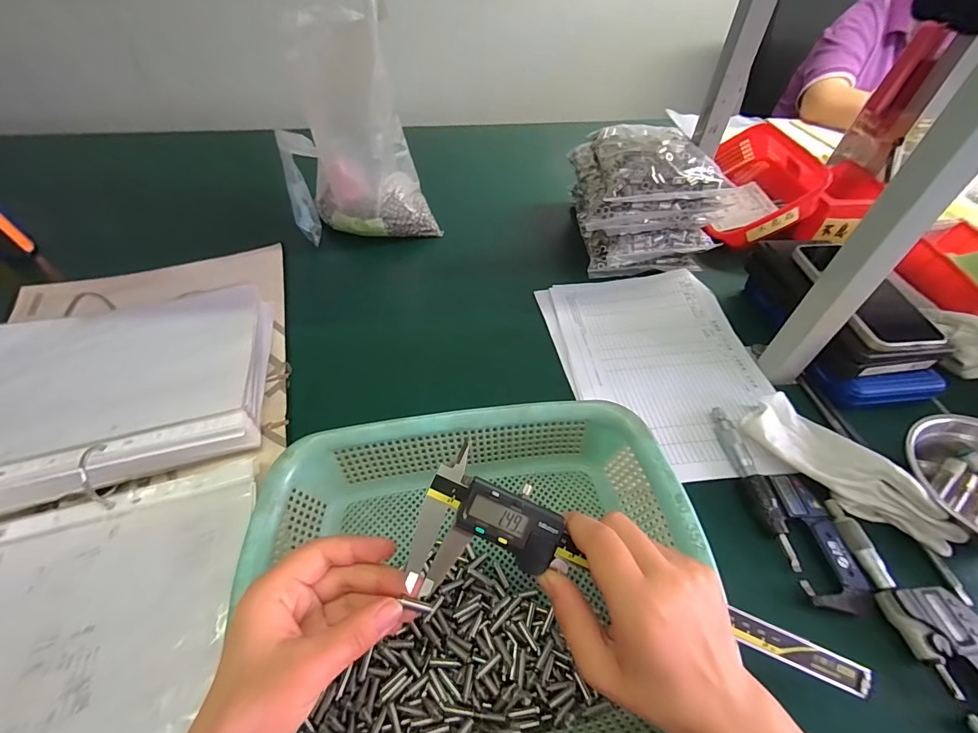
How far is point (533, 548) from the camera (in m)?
0.231
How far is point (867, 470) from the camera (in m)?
0.348
